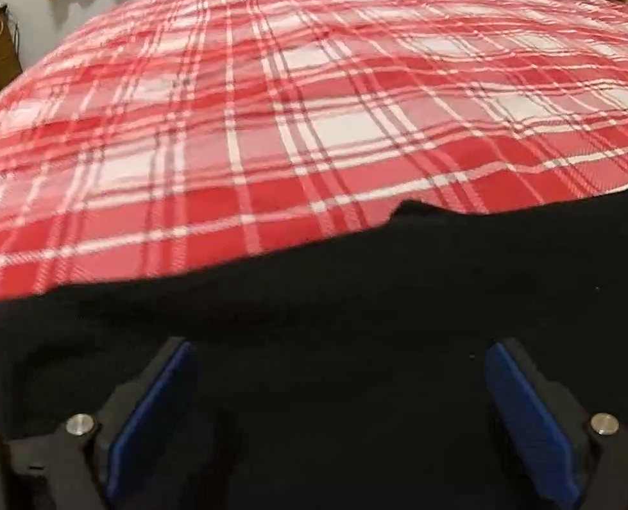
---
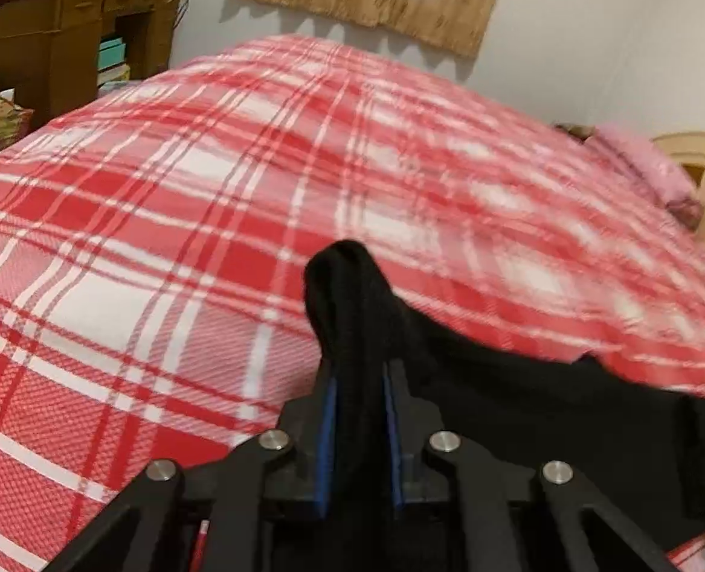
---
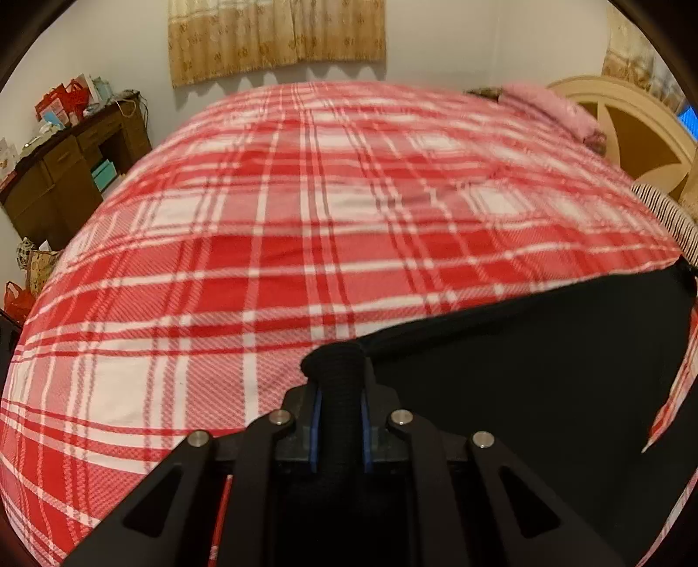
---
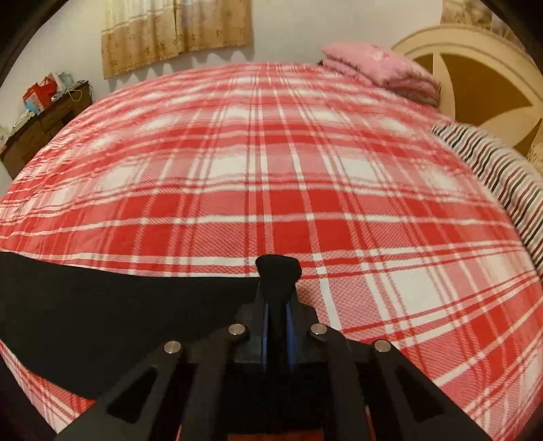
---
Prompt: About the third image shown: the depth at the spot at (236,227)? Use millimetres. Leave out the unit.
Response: 187

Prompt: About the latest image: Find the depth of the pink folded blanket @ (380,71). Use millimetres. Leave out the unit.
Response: 504

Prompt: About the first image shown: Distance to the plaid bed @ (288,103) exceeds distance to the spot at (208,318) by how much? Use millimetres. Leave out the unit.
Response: 148

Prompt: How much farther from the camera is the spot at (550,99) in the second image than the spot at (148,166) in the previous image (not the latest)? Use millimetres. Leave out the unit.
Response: 1590

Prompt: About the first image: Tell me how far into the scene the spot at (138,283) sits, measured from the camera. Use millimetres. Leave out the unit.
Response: 154

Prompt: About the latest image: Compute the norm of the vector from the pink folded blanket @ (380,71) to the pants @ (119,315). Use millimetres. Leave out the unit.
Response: 912

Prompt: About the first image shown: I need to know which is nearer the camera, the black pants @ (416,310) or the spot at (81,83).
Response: black pants @ (416,310)

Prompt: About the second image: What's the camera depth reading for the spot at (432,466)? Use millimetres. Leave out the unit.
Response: 71

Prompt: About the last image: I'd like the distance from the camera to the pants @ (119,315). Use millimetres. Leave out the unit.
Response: 117

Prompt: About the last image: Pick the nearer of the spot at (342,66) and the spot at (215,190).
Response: spot at (215,190)

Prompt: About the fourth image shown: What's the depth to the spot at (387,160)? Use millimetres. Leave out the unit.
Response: 249

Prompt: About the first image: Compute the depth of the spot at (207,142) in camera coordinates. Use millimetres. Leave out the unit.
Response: 264

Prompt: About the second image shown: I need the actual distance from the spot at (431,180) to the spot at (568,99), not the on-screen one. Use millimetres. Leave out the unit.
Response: 2206

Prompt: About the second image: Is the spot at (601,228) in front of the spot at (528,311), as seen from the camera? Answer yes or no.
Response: No

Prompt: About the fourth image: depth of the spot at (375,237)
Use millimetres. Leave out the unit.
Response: 171

